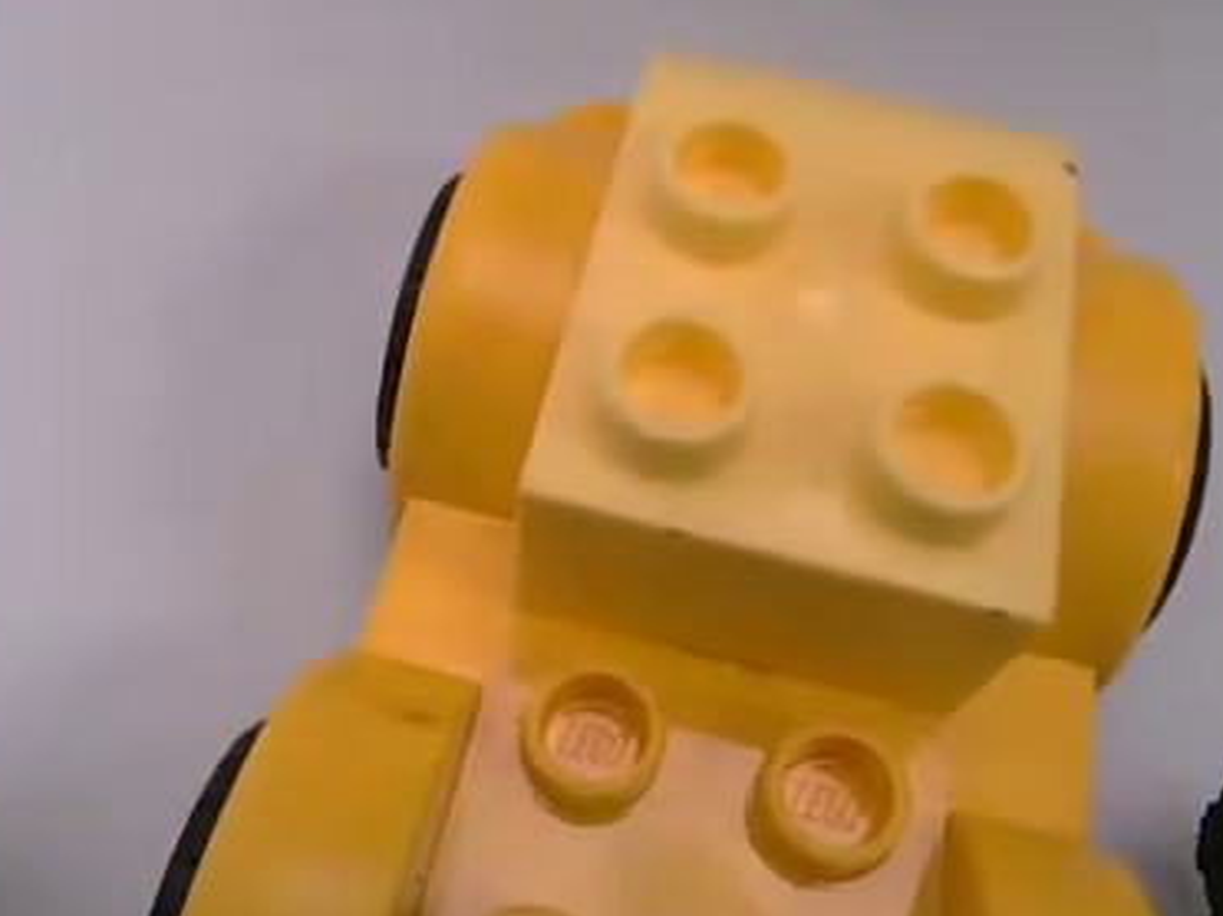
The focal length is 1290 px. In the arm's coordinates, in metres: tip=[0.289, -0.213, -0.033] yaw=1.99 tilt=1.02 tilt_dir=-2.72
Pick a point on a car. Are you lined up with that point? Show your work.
Car: at (634, 670)
Going straight down, the gripper lands at: (569, 822)
Error right in the image ~ 0.005 m
Error up in the image ~ 0.006 m
Image right, in the arm's axes = (cos(yaw), sin(yaw)) = (cos(1.99), sin(1.99)) = (-0.407, 0.913)
Image up, in the arm's axes = (-sin(yaw), cos(yaw)) = (-0.913, -0.407)
Move = error right * image right + error up * image up = 0.005 * (-0.407, 0.913) + 0.006 * (-0.913, -0.407) = (-0.008, 0.002) m
New position = tip + move = (0.289, -0.213) + (-0.008, 0.002) = (0.281, -0.211) m
Length of the move = sqrt((-0.008)**2 + 0.002**2) = 0.008 m
Lined up (within 0.02 m)? 0.008 < 0.02, so yes
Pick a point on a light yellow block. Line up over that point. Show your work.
Light yellow block: at (819, 327)
Going straight down, the gripper lands at: (569, 822)
Error right in the image ~ 0.016 m
Error up in the image ~ 0.022 m
Image right, in the arm's axes = (cos(yaw), sin(yaw)) = (cos(1.99), sin(1.99)) = (-0.407, 0.913)
Image up, in the arm's axes = (-sin(yaw), cos(yaw)) = (-0.913, -0.407)
Move = error right * image right + error up * image up = 0.016 * (-0.407, 0.913) + 0.022 * (-0.913, -0.407) = (-0.027, 0.006) m
New position = tip + move = (0.289, -0.213) + (-0.027, 0.006) = (0.262, -0.207) m
Length of the move = sqrt((-0.027)**2 + 0.006**2) = 0.028 m
Lined up before the move (within 0.02 m)? 0.028 >= 0.02, so no
